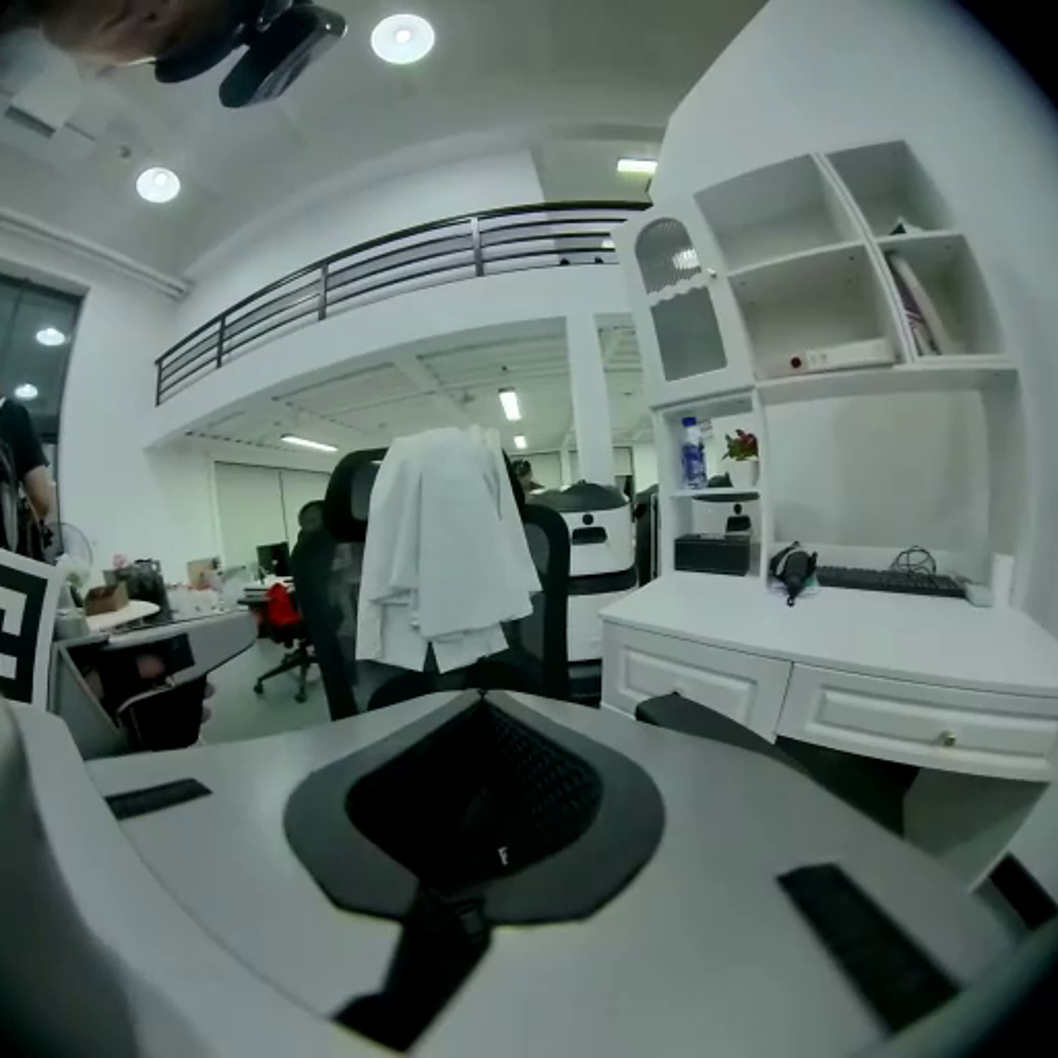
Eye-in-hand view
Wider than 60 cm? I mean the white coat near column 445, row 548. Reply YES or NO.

NO

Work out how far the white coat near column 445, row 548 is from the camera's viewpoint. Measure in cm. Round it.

48 cm

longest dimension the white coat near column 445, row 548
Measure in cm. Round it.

42 cm

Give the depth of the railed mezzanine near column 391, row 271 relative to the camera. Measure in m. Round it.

2.26 m

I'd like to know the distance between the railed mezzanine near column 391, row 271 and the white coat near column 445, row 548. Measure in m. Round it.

3.14 m

